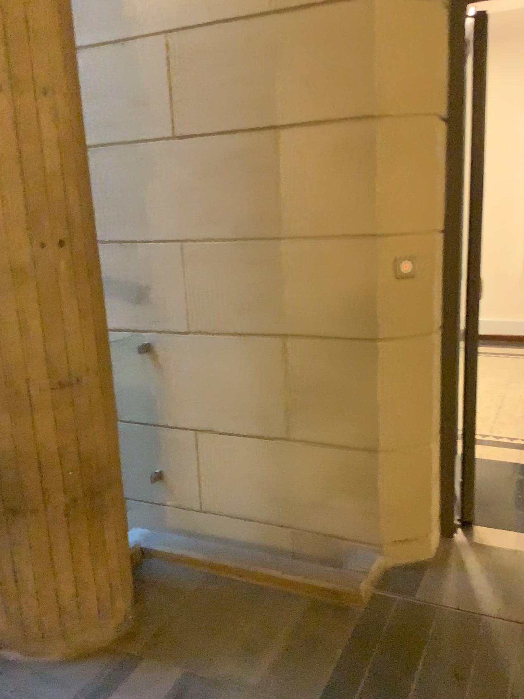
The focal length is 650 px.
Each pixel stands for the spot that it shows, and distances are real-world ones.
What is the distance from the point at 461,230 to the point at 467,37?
0.71 m

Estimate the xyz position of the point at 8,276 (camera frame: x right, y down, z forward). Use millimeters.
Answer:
(-737, -214, 1901)

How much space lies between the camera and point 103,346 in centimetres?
215

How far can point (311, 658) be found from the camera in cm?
208

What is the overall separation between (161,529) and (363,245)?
162cm

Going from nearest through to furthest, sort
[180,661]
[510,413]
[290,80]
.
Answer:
[180,661] < [290,80] < [510,413]

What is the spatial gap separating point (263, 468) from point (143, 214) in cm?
118

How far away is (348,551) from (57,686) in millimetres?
1164

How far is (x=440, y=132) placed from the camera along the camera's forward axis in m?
2.35

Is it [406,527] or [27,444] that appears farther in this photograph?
[406,527]

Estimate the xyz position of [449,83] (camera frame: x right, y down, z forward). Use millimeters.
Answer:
(683, -970, 2359)

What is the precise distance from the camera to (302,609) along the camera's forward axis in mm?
2339

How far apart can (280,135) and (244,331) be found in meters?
0.77

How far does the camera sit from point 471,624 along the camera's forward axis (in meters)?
2.19

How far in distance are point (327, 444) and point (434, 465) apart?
1.49 feet

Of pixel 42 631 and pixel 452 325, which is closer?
pixel 42 631

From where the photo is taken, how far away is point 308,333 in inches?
98.9

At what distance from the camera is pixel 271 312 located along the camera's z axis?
101 inches

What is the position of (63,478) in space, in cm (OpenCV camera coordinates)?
(-63, 41, 207)

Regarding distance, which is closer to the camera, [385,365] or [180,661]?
[180,661]

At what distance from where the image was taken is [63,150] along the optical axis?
1940 mm

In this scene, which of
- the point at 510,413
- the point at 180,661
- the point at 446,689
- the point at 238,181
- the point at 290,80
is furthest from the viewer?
the point at 510,413

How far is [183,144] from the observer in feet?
8.39
